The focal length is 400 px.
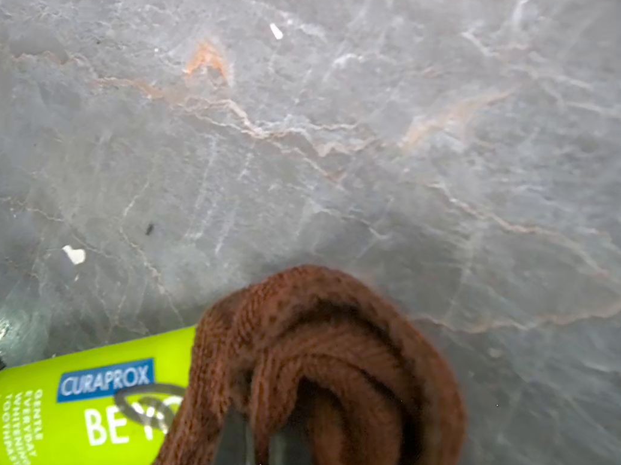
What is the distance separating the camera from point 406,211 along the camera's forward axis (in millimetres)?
109

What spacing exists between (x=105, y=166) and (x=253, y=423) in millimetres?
104

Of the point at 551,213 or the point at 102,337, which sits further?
the point at 102,337

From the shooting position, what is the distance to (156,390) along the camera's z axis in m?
0.108

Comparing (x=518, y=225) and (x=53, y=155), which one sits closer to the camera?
(x=518, y=225)

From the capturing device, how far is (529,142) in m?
0.101

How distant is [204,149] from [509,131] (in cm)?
8.6

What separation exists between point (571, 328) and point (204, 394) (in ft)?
0.275

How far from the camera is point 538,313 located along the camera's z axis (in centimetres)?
10.1

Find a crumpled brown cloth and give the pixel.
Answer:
[348,359]

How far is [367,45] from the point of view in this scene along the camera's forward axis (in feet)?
0.367

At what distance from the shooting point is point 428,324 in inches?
4.22

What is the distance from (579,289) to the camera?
0.098m

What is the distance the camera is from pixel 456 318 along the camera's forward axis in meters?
0.105

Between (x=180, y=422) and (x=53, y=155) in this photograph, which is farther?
(x=53, y=155)

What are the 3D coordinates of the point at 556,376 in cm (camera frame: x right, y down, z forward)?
(5.3, 2.9, 10.0)

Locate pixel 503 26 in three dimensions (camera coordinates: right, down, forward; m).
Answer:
(0.047, -0.048, 0.102)

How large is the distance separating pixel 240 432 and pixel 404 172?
70mm
